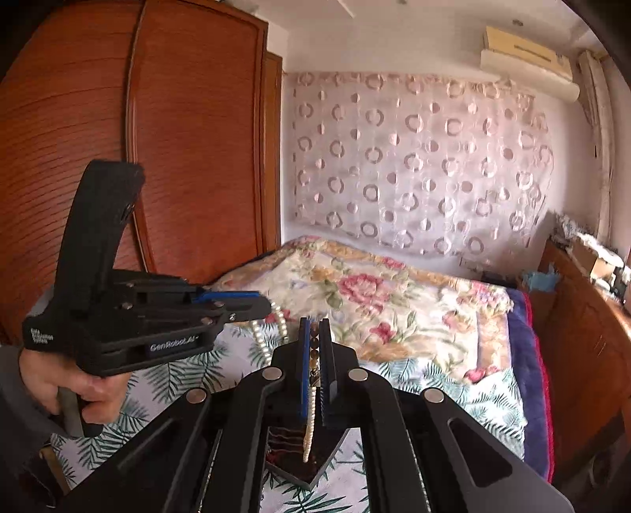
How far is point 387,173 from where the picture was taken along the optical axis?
180.1cm

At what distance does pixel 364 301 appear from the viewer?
1.033 m

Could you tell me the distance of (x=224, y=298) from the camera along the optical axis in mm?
166

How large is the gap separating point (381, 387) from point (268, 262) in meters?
1.213

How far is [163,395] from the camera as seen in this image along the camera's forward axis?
0.986 ft

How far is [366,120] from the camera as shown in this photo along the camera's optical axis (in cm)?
168.6

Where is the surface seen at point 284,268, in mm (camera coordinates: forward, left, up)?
(1195, 144, -13)

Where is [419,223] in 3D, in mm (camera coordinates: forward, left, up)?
(1843, -859, 346)

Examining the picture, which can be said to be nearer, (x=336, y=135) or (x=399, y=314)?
(x=399, y=314)

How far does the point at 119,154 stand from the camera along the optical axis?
1.908 ft

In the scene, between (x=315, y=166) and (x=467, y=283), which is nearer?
(x=467, y=283)

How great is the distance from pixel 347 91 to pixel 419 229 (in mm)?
1320

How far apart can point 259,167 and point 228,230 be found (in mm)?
386

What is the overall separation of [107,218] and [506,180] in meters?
2.087

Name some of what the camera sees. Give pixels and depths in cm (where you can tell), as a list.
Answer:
- black jewelry box (316,470)
- necklace (312,410)
- wooden wardrobe (158,158): 71.5 cm

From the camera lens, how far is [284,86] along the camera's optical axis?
6.024ft

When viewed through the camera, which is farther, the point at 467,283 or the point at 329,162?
the point at 329,162

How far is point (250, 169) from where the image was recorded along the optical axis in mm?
1194
